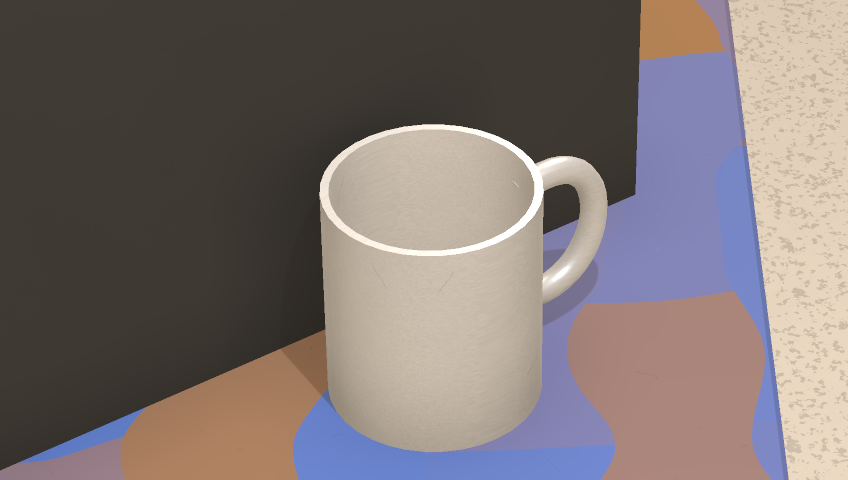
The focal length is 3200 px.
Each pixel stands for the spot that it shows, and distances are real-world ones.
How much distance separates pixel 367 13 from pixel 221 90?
0.197ft

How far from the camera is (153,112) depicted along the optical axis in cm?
106.8

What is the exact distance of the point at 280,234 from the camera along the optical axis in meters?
1.131

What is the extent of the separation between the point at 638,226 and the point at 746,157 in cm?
6.4

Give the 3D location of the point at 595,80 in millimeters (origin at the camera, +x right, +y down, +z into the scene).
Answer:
(64, -59, 1187)

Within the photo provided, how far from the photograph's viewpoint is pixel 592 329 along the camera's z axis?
45.93 inches

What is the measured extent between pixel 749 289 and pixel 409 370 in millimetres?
157

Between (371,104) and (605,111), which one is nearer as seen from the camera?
(371,104)

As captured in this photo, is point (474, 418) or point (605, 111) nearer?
point (474, 418)

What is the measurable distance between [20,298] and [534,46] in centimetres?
21.4

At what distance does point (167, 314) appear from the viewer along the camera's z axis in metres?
1.119

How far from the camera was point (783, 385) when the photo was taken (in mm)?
2233

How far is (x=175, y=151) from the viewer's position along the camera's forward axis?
3.551 ft

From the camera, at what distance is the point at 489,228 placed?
1.139 metres

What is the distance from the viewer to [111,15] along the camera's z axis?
1.036m

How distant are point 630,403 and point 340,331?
0.109 meters

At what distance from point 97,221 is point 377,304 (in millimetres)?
98

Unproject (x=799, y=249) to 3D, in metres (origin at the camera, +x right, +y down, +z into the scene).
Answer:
(0.277, 0.007, 2.358)

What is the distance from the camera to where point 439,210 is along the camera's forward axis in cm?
114.2

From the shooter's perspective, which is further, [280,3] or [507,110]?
[507,110]

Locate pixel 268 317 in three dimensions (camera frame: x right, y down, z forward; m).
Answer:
(-0.056, 0.028, 1.149)
